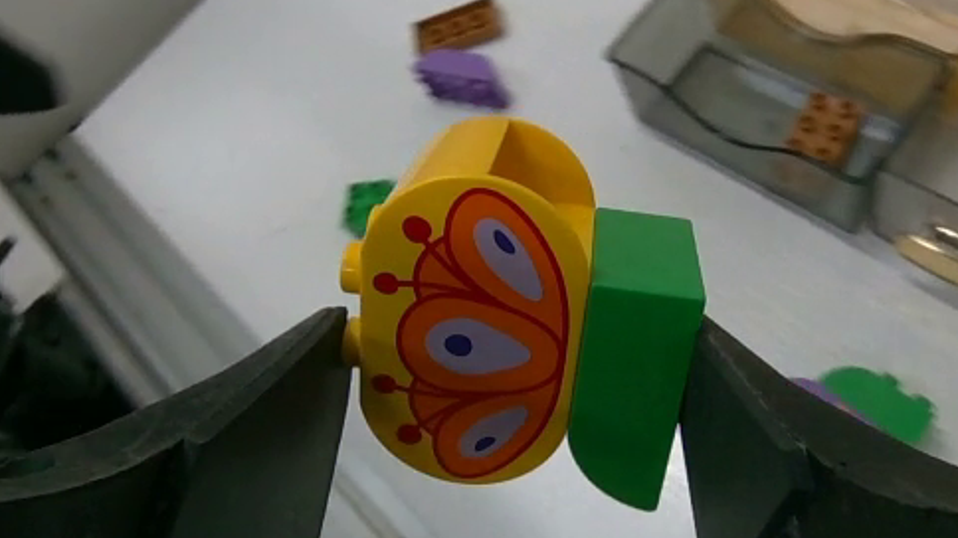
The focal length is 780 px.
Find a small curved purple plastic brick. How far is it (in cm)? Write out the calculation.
Location: (456, 76)
Opposite edges: (459, 102), (468, 52)
Size in the image = √((468 - 459)² + (102 - 52)²) = 51 px
Physical size ≈ 3.5 cm
Depth = focal length × physical size / size in the image = 780 × 3.5 / 51 = 53.5 cm
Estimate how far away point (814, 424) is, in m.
0.090
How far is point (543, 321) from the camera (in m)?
0.128
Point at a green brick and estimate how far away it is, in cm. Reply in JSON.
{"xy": [646, 303], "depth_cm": 12.7}
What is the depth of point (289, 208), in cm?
54.2
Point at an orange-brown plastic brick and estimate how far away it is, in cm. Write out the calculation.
Location: (474, 22)
Opposite edges: (415, 44), (501, 14)
Size in the image = √((501 - 415)² + (44 - 14)²) = 91 px
Physical size ≈ 6.6 cm
Depth = focal length × physical size / size in the image = 780 × 6.6 / 91 = 56.6 cm
